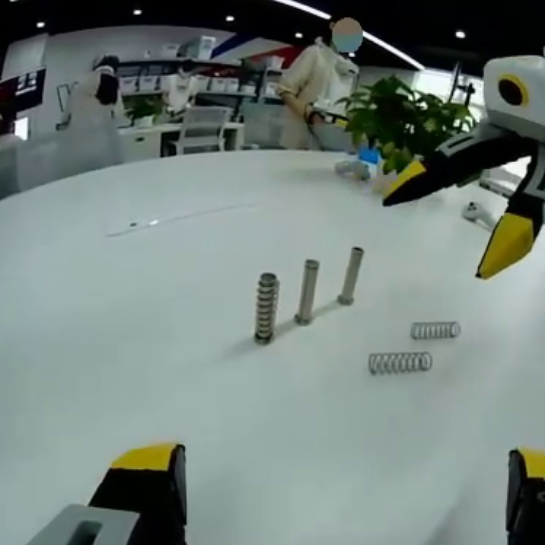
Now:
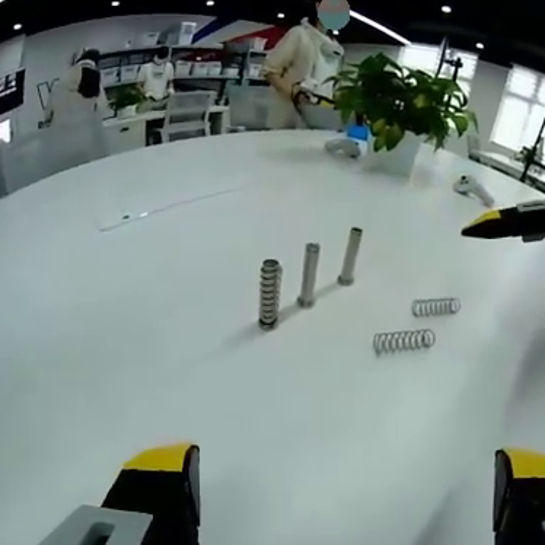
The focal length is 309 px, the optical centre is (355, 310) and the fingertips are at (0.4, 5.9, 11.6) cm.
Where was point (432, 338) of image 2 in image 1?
[429, 361]
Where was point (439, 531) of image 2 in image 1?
out of view
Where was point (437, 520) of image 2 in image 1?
[440, 537]
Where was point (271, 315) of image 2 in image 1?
[267, 329]
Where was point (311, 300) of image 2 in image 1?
[308, 318]
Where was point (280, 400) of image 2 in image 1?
[271, 413]
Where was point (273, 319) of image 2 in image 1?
[269, 334]
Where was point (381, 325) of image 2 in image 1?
[377, 346]
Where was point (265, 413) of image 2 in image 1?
[256, 425]
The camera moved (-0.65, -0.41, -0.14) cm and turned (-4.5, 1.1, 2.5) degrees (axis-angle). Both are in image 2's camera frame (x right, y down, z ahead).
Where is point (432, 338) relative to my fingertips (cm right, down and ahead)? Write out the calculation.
In image 1: (429, 361)
Lens distortion: small
Corrected for the turn = (429, 361) rotated by (4.5, -1.1, -2.5) degrees = (424, 333)
Disparity in x = 424 − 432 = -8 px, too small to triangulate
Depth by eye ≈ 26.4 cm
Right of the camera = (x − centre x) × depth / focal length = (432 − 355) × 26.4 / 309 = 6.6 cm
Down from the camera = (y − centre y) × depth / focal length = (338 − 310) × 26.4 / 309 = 2.4 cm
Offset = (right, down, depth) − fingertips = (6.6, 2.4, 26.4) − (0.4, 5.9, 11.6) = (6.2, -3.5, 14.8) cm
Is that point where the fingertips would close? no
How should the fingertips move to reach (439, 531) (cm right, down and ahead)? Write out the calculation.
In image 1: out of view, so can't triangulate
Depth by eye ≈ 14.0 cm
Right of the camera ≈ 4.8 cm
Down from the camera ≈ 12.8 cm
Offset = (right, down, depth) − fingertips = (4.8, 12.8, 14.0) − (0.4, 5.9, 11.6) = (4.4, 6.9, 2.4) cm
Is that point where the fingertips would close? no
